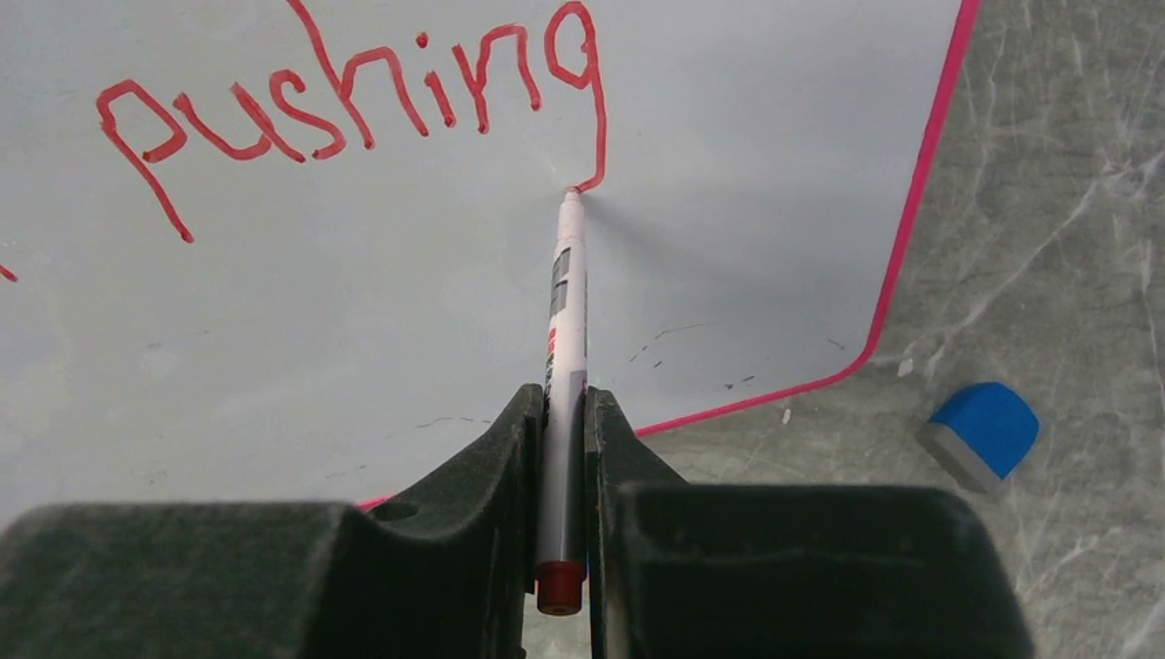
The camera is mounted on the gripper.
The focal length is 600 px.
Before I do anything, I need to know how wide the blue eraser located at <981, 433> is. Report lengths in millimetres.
The blue eraser located at <981, 433>: about 54 millimetres.
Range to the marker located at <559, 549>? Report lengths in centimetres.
The depth is 10.6 centimetres.
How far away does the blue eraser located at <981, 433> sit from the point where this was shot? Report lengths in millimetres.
316 millimetres, roughly.
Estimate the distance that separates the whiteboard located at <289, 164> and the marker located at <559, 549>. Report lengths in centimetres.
Roughly 13.6 centimetres in a straight line.
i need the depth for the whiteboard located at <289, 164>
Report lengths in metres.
That's 0.171 metres.
